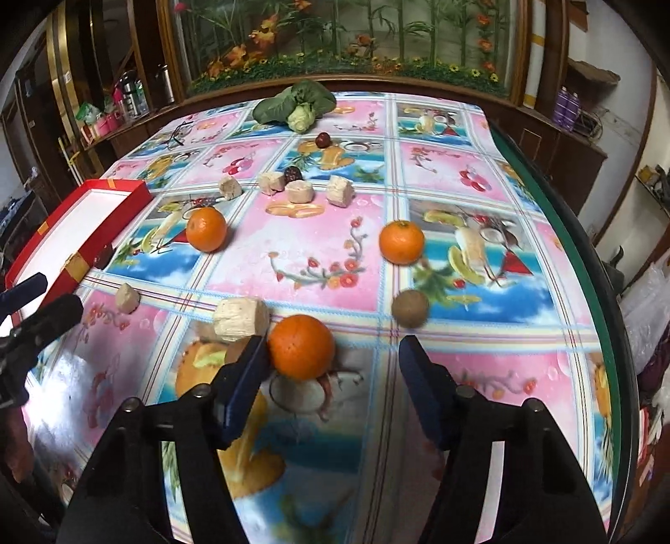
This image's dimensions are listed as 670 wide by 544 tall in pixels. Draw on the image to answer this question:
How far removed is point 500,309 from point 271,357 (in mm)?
144

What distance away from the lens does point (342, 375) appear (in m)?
0.13

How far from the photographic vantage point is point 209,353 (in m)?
0.14

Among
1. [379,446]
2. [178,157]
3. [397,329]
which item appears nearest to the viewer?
[379,446]

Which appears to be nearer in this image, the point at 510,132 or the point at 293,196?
the point at 293,196

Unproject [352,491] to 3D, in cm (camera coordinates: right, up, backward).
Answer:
(1.0, -9.9, -8.8)

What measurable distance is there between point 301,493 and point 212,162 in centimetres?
36.8

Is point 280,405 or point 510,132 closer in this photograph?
point 280,405

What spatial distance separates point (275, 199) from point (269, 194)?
0.01m

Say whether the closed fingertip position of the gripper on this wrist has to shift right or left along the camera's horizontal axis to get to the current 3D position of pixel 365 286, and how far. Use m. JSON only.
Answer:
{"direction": "right", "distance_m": 0.020}

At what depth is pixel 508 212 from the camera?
0.687 feet

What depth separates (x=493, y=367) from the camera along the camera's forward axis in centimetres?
12.1

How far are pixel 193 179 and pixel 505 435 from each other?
1.186ft

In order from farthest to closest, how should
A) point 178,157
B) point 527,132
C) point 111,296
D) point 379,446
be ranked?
point 527,132, point 178,157, point 111,296, point 379,446

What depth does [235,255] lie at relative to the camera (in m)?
0.19

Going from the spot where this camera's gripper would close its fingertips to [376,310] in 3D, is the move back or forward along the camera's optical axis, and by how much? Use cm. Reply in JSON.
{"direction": "forward", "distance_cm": 2.2}

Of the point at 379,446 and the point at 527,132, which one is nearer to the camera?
the point at 379,446

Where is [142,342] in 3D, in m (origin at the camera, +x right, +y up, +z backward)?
(-0.132, -0.046, -0.139)

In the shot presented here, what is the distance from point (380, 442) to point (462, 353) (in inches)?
2.64

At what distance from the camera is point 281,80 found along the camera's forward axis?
913 mm

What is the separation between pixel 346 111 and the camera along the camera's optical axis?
378mm

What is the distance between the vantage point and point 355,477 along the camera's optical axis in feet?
0.30

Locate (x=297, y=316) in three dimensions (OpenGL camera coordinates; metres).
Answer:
(-0.016, -0.019, -0.123)

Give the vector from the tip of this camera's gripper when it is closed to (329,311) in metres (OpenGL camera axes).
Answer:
(-0.003, 0.015, -0.023)

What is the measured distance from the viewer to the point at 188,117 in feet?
1.58

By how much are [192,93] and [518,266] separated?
1.59 metres

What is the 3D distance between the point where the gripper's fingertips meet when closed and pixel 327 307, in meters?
0.03
